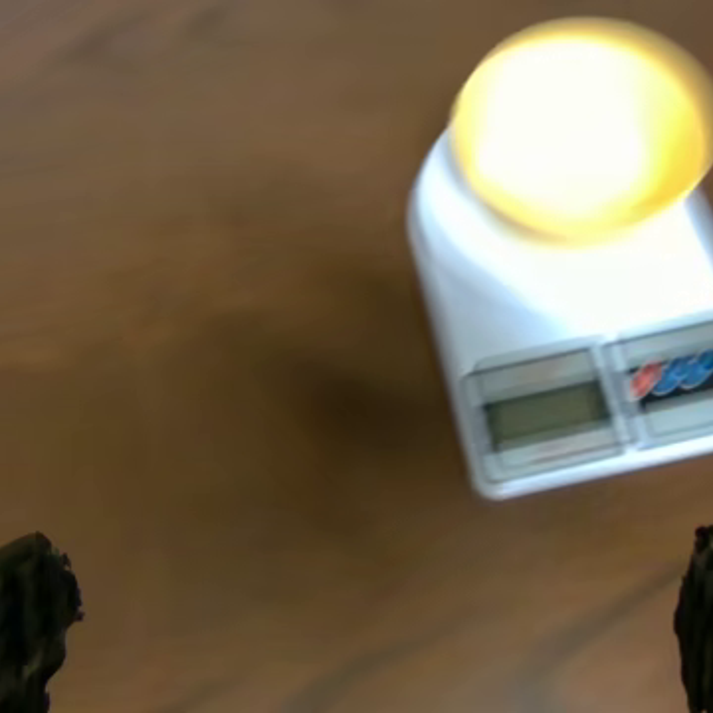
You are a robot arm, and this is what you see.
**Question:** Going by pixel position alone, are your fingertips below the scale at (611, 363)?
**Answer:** yes

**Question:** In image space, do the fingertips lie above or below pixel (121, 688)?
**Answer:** above

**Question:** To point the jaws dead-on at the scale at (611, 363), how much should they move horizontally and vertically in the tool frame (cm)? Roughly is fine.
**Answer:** right: 11 cm, down: 7 cm

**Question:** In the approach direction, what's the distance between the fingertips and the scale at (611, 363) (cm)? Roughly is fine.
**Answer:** about 21 cm

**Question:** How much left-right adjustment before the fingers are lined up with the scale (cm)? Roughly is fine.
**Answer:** right: 11 cm

